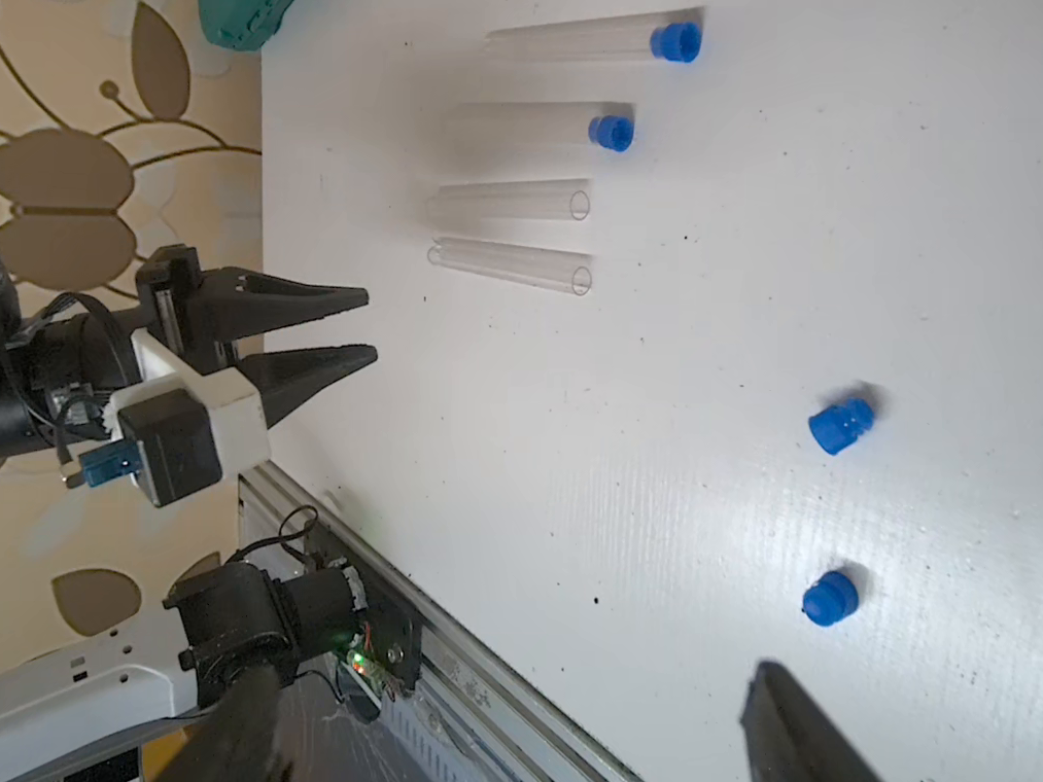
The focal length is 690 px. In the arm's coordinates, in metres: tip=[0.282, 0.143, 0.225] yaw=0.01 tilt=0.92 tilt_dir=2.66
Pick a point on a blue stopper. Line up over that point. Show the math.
Blue stopper: pixel (841, 421)
Going straight down, the gripper lands at: (987, 443)
Offset right in the picture: about -0.044 m
Offset up in the picture: about 0.001 m
Picture right, in the arm's axes = (cos(yaw), sin(yaw)) = (cos(0.01), sin(0.01)) = (1.000, 0.010)
Picture up, in the arm's axes = (-sin(yaw), cos(yaw)) = (-0.010, 1.000)
Move = offset right * picture right + offset up * picture up = -0.044 * (1.000, 0.010) + 0.001 * (-0.010, 1.000) = (-0.044, 0.001) m
Goal = tip + move = (0.282, 0.143) + (-0.044, 0.001) = (0.238, 0.144) m
Distance to move = sqrt((-0.044)^2 + 0.001^2) = 0.044 m
Lined up before moving (within 0.02 m)? 0.044 >= 0.02, so no
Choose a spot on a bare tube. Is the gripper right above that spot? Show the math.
Bare tube: pixel (539, 267)
Going straight down, the gripper lands at: (987, 443)
Offset right in the picture: about -0.220 m
Offset up in the picture: about 0.053 m
Picture right, in the arm's axes = (cos(yaw), sin(yaw)) = (cos(0.01), sin(0.01)) = (1.000, 0.010)
Picture up, in the arm's axes = (-sin(yaw), cos(yaw)) = (-0.010, 1.000)
Move = offset right * picture right + offset up * picture up = -0.220 * (1.000, 0.010) + 0.053 * (-0.010, 1.000) = (-0.221, 0.051) m
Goal = tip + move = (0.282, 0.143) + (-0.221, 0.051) = (0.061, 0.194) m
Distance to move = sqrt((-0.221)^2 + 0.051^2) = 0.227 m
Lined up (within 0.02 m)? 0.227 >= 0.02, so no
